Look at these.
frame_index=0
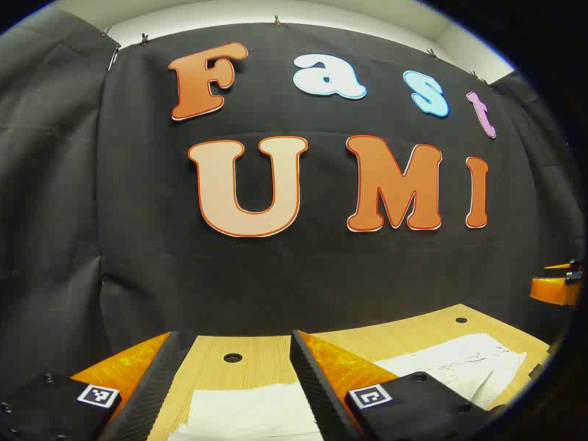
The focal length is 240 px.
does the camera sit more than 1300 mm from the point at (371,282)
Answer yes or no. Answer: No.
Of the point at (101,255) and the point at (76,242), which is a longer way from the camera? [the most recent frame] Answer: The point at (101,255).
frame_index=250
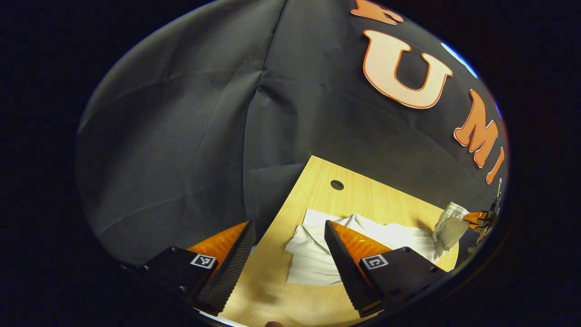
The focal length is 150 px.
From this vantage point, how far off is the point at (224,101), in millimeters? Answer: 132 mm.
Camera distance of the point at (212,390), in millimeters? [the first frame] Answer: 392 mm.
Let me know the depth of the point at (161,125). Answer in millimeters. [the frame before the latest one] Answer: 573 mm.
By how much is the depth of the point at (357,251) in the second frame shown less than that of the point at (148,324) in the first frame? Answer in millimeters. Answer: 468 mm.
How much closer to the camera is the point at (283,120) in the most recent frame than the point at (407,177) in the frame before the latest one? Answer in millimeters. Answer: 509 mm.
